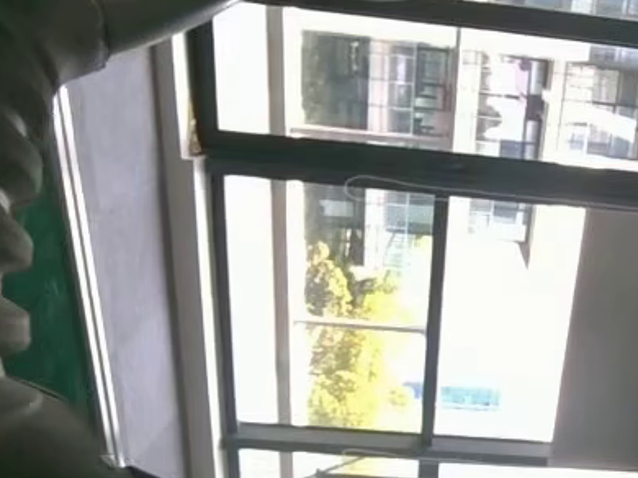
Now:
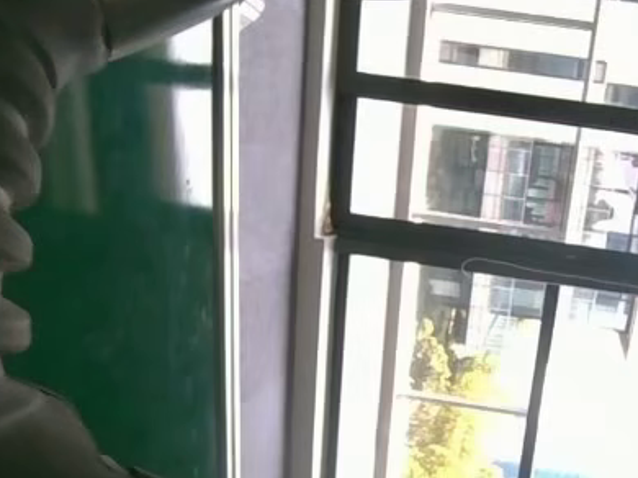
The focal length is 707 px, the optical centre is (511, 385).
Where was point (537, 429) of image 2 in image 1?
[439, 345]
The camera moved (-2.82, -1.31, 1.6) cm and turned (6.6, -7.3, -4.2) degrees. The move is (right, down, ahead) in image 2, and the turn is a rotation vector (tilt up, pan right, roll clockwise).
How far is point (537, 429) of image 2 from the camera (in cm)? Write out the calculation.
Same point in image 1: (439, 345)
Lens distortion: small
Without the rotation = (439, 345) rotated by (-6.6, 7.3, 4.2) degrees = (529, 425)
Shift in x = 529 − 537 = -8 px, too small to triangulate
Depth by eye ≈ 279.4 cm
